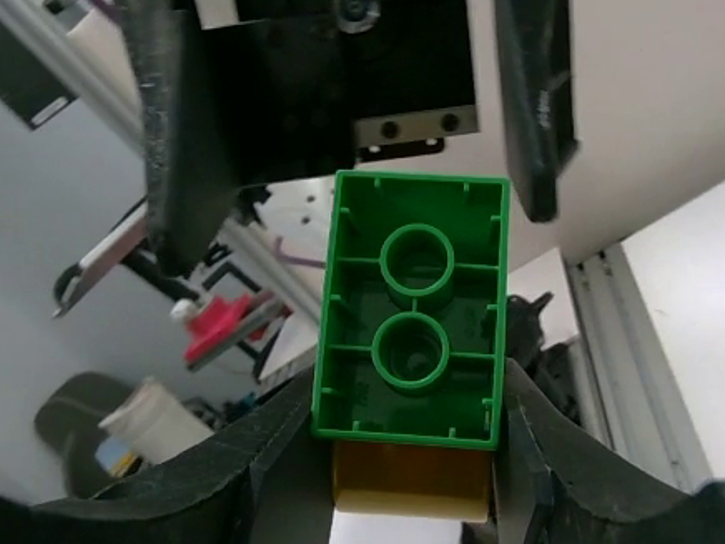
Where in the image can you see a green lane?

I can't find the green lane in this picture.

depth from camera for the yellow lego at x=403, y=488
(in cm)

Maybe 12.2 cm.

Give a pixel on the green lego, and its distance along the optical axis in cm.

x=414, y=331, 11.9 cm

